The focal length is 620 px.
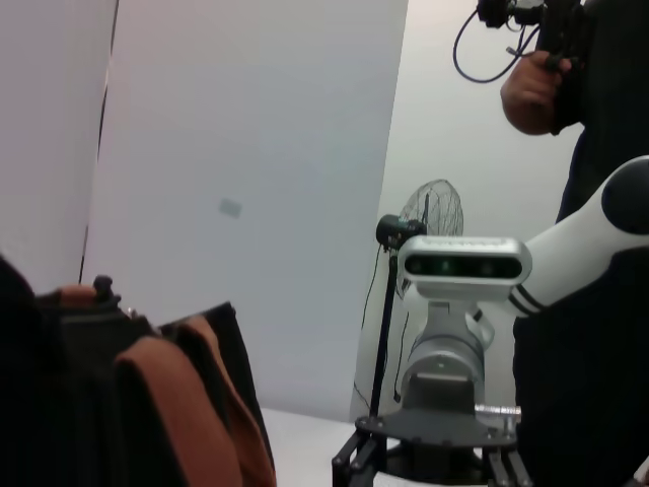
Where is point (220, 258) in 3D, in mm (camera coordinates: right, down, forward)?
(-135, 17, 856)

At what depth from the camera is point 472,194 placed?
2.568m

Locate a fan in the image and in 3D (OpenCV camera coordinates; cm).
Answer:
(431, 213), at (47.4, -13.6, 257.3)

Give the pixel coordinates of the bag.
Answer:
(102, 407)

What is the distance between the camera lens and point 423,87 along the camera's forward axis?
8.366ft

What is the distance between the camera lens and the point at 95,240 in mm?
877

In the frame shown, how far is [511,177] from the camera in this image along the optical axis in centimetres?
254.2

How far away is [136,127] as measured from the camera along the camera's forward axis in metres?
0.869

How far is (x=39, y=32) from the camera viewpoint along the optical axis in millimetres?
725

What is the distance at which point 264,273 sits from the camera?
849 mm

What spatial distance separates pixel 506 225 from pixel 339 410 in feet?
6.228

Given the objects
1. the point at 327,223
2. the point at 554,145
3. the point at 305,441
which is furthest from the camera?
the point at 554,145

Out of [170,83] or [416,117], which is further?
[416,117]

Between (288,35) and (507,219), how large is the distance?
1913mm

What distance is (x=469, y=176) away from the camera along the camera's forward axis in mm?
2563

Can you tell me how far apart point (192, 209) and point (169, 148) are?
9.1 centimetres

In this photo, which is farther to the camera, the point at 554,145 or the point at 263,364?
the point at 554,145

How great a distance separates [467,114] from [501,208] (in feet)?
1.350

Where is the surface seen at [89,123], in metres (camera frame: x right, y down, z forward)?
(-0.312, -0.169, 0.853)
